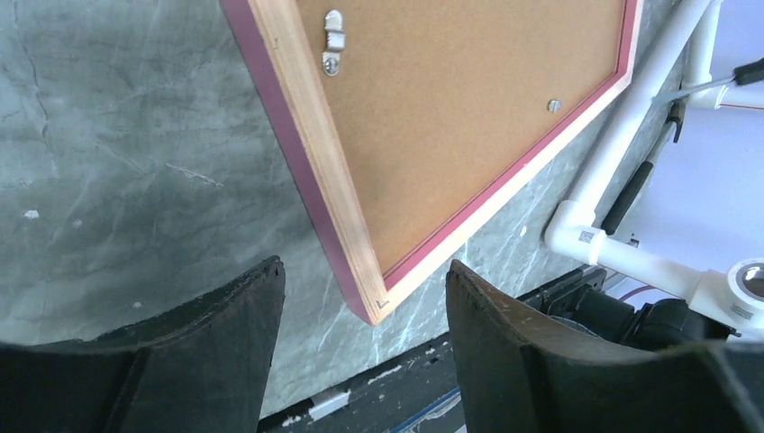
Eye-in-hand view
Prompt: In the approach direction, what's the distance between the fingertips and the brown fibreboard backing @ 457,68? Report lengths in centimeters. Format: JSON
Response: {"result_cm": 10.5}

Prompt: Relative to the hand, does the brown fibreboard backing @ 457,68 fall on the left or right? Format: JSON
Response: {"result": "right"}

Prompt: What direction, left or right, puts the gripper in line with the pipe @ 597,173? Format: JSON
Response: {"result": "right"}

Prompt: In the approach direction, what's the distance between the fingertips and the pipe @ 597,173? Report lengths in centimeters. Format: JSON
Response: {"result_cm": 18.9}

